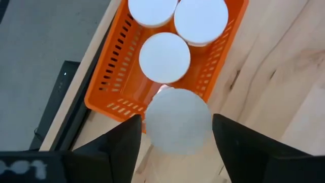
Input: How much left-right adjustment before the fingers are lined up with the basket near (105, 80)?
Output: left by 7.2cm
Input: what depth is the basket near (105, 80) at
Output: roughly 17.4cm
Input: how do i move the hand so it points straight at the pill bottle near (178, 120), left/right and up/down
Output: left by 0.2cm and up by 0.6cm
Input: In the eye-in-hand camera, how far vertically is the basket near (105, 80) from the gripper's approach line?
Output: up by 0.8cm
